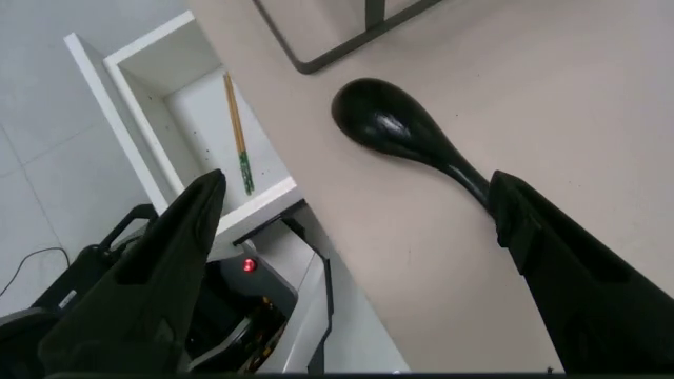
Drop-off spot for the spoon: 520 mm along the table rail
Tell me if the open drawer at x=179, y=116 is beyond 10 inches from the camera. yes
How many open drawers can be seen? One open drawer
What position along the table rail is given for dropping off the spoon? The drop-off position given is 520 mm along the table rail.
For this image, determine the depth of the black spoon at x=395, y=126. 7.3 inches
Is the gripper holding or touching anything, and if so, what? The gripper's right finger appears to be at the handle of the black spoon, but the spoon isn't clasped between the two fingers.
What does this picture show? A robot gripper is over a pale tabletop with a black spoon on it, beside an open white drawer that has thin wooden sticks with green ends inside.
